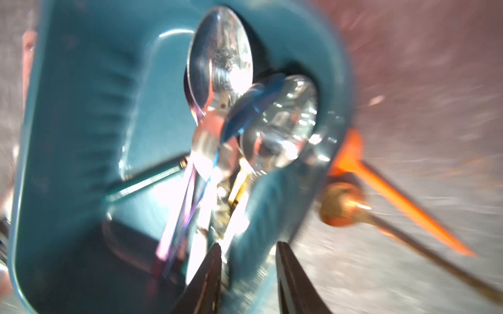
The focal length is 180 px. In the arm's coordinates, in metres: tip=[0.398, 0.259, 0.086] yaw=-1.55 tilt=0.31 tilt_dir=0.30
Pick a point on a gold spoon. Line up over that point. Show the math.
Gold spoon: pixel (344, 209)
Going straight down, the gripper lands at: (254, 209)
Offset right in the picture ~ 0.071 m
Offset up in the picture ~ 0.003 m
Picture right, in the arm's axes = (cos(yaw), sin(yaw)) = (cos(-1.55), sin(-1.55)) = (0.021, -1.000)
Picture up, in the arm's axes = (-sin(yaw), cos(yaw)) = (1.000, 0.021)
Move = offset right * picture right + offset up * picture up = 0.071 * (0.021, -1.000) + 0.003 * (1.000, 0.021) = (0.004, -0.071) m
New position = tip + move = (0.398, 0.259) + (0.004, -0.071) = (0.402, 0.188) m
Distance to move = sqrt(0.004**2 + (-0.071)**2) = 0.071 m
Lined up before moving (within 0.02 m)? 0.071 >= 0.02, so no
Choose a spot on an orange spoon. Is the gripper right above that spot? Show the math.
Orange spoon: pixel (348, 162)
Going straight down, the gripper lands at: (254, 209)
Offset right in the picture ~ 0.078 m
Offset up in the picture ~ 0.034 m
Picture right, in the arm's axes = (cos(yaw), sin(yaw)) = (cos(-1.55), sin(-1.55)) = (0.021, -1.000)
Picture up, in the arm's axes = (-sin(yaw), cos(yaw)) = (1.000, 0.021)
Move = offset right * picture right + offset up * picture up = 0.078 * (0.021, -1.000) + 0.034 * (1.000, 0.021) = (0.036, -0.077) m
New position = tip + move = (0.398, 0.259) + (0.036, -0.077) = (0.434, 0.182) m
Distance to move = sqrt(0.036**2 + (-0.077)**2) = 0.085 m
Lined up (within 0.02 m)? 0.085 >= 0.02, so no
